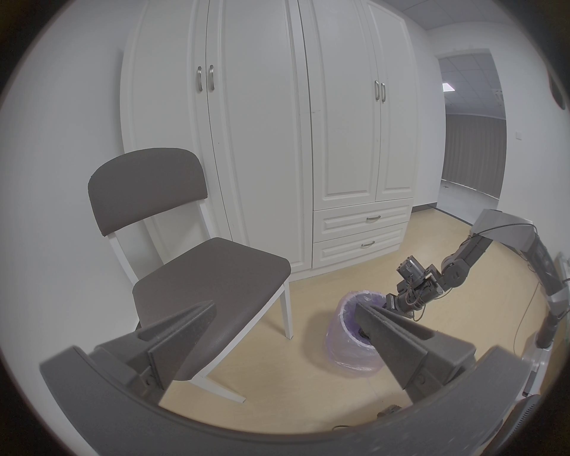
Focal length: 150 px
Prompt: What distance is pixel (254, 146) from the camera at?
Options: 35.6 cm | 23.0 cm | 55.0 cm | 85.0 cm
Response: 55.0 cm

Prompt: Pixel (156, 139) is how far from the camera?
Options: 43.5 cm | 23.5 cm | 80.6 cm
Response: 43.5 cm

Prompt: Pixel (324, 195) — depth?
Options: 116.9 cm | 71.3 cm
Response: 71.3 cm

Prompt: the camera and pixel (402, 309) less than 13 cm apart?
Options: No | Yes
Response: No

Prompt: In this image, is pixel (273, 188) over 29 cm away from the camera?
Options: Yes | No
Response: Yes

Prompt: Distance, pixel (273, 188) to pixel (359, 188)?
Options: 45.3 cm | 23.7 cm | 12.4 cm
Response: 45.3 cm

